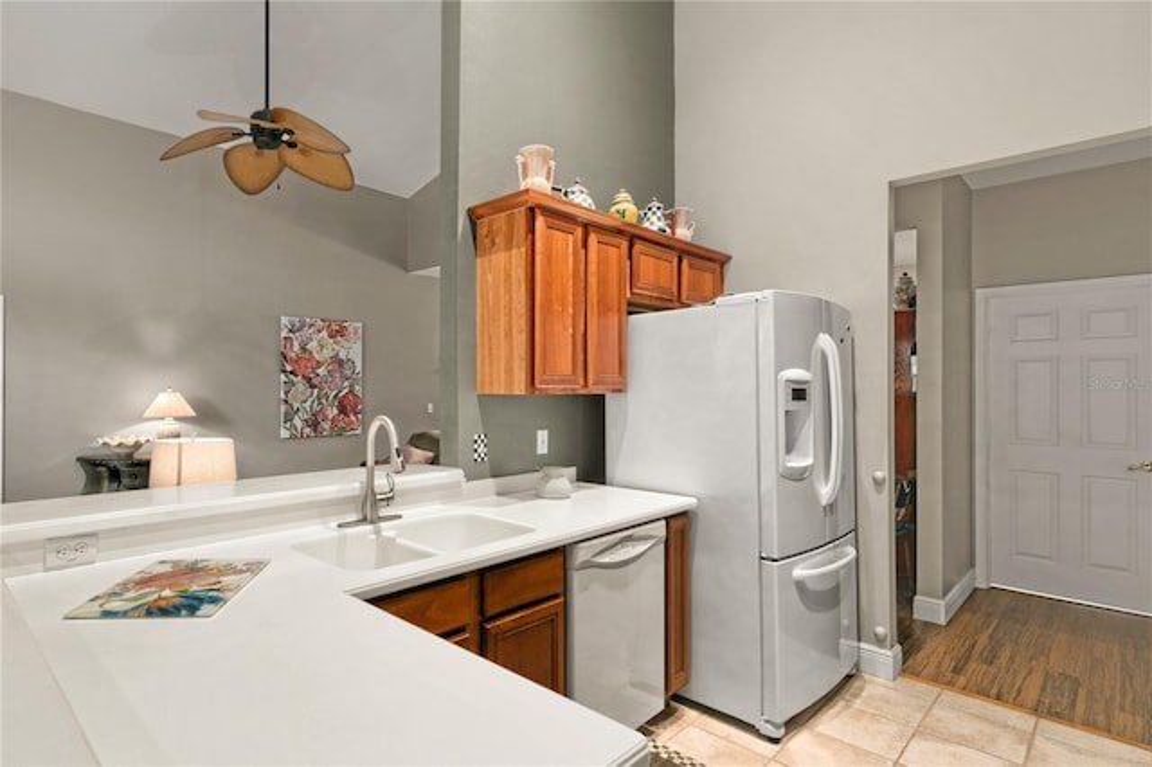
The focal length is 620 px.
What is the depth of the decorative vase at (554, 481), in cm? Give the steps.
Endpoints: (538, 486), (573, 486)
True size ≈ 15.0 cm
Apparent size = 573 - 538 = 35 px
Depth = focal length · true size / apparent size = 620 · 15.0 / 35 = 265.7 cm
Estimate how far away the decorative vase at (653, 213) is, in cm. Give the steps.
Endpoints: (655, 197), (655, 231)
True size ≈ 17.0 cm
Apparent size = 231 - 197 = 34 px
Depth = focal length · true size / apparent size = 620 · 17.0 / 34 = 310.0 cm
